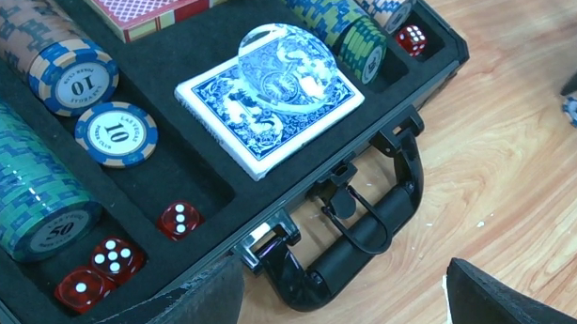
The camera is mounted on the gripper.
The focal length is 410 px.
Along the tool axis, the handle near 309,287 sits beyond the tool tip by 3.6 cm.
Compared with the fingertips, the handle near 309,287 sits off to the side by 2.1 cm to the left.
